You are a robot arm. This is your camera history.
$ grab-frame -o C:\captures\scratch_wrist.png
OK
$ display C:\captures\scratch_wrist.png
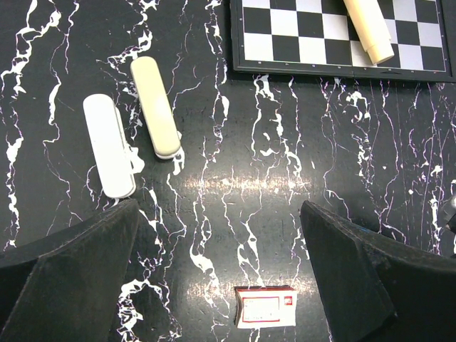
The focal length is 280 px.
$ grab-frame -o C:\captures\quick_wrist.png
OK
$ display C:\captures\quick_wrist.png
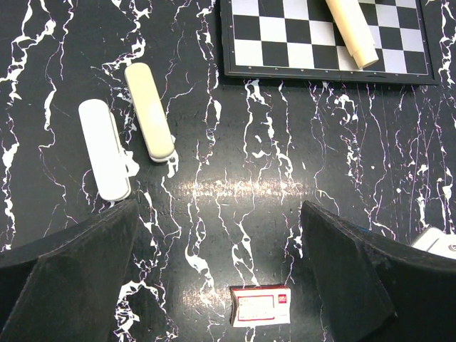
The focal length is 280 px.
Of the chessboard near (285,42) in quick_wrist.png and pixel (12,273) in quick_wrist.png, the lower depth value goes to pixel (12,273) in quick_wrist.png.
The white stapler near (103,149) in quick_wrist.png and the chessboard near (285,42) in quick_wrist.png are 10.4 inches apart.
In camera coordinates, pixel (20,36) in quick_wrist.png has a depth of 12.9 inches.
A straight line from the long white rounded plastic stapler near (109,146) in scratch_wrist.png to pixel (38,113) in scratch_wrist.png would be 4.3 inches long.
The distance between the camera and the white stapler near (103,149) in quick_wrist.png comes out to 11.0 inches.
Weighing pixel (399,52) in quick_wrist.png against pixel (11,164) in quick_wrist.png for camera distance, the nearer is pixel (11,164) in quick_wrist.png.
